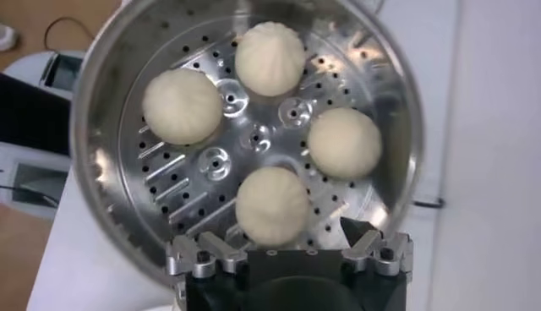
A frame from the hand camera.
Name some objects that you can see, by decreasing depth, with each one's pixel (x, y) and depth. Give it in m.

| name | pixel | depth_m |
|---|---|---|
| silver metal steamer pot | [143, 191] | 0.283 |
| white steamed bun | [270, 58] | 0.269 |
| white steamed bun | [343, 143] | 0.263 |
| white steamed bun | [180, 106] | 0.251 |
| white steamed bun | [272, 204] | 0.244 |

